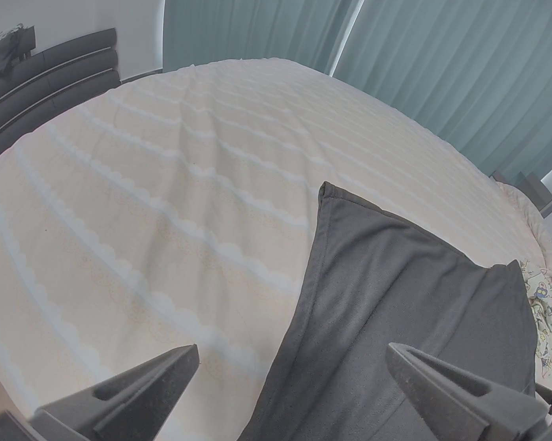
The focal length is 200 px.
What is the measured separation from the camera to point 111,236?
18.0 cm

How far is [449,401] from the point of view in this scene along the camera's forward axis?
3.3cm

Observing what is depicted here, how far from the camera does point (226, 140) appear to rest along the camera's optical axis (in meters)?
0.324

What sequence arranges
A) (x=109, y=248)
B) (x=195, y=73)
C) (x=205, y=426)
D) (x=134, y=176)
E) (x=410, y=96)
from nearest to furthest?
(x=205, y=426) < (x=109, y=248) < (x=134, y=176) < (x=195, y=73) < (x=410, y=96)

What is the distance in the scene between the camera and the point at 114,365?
0.362ft

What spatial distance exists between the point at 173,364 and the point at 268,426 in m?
0.099

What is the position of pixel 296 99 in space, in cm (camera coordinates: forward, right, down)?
(53.9, 5.2, -33.9)

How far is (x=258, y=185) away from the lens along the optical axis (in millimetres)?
270

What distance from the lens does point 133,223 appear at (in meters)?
0.195

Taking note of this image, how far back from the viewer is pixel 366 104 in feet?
2.493

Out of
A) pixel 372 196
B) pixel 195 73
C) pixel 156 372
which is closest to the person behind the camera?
pixel 156 372

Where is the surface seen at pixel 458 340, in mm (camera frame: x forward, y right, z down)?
(177, 236, 148)

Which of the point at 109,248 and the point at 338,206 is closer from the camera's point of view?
the point at 109,248

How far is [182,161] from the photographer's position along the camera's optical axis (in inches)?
10.53

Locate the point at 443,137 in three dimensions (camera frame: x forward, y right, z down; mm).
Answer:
(1142, 1149, -623)

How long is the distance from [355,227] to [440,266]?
15.6 cm

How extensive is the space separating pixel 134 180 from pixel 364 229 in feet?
0.984

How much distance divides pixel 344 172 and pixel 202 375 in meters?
0.347

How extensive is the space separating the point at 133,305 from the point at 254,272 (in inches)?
4.45

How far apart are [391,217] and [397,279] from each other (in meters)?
0.109

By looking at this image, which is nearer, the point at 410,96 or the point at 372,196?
the point at 372,196

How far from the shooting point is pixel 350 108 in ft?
2.098

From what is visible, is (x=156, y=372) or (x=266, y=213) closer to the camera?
(x=156, y=372)
